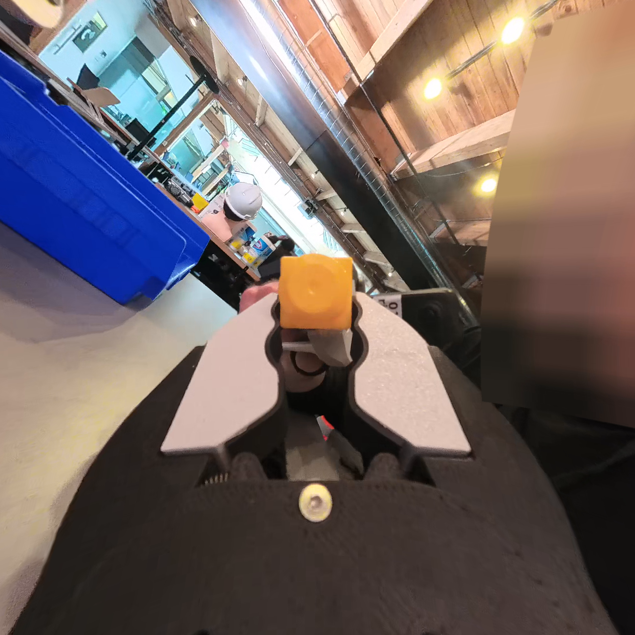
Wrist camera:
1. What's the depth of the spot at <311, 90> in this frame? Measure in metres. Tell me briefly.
3.20 meters.
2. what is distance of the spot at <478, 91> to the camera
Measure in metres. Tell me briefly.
Close to 2.56 meters.
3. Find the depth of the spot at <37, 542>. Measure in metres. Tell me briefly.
Its depth is about 0.11 meters.
